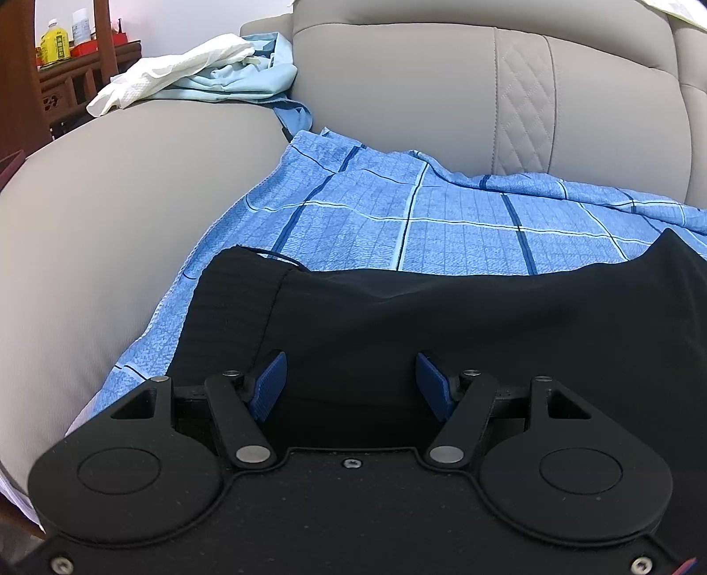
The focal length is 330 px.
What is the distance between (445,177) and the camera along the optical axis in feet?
1.318

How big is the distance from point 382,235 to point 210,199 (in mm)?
172

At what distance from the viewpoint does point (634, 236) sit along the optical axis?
9.91 inches

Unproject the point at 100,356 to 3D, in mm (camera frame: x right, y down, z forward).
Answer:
(-184, 56, 184)

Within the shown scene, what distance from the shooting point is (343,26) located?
0.402m

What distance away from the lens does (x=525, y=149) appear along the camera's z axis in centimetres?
36.8

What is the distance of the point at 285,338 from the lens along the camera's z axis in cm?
14.5

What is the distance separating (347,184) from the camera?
0.361 meters

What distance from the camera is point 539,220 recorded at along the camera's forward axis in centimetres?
28.6

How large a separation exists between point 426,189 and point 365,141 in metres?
0.134

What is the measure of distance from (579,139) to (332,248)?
365mm

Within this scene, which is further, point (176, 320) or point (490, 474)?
point (176, 320)

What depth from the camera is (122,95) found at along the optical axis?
30.7 cm

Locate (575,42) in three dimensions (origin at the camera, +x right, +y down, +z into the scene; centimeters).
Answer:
(33.0, -34.9, 30.3)

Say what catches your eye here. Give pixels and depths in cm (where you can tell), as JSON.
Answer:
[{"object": "grey sofa backrest", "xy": [420, 89], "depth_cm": 38.5}, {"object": "padded armrest", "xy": [111, 199], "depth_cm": 22.7}, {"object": "blue checked sheet", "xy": [398, 208], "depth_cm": 32.0}, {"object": "black pants", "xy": [442, 319]}]

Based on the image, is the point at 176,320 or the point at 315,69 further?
the point at 315,69

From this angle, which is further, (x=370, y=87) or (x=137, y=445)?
(x=370, y=87)

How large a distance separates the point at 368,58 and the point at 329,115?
10.5 centimetres
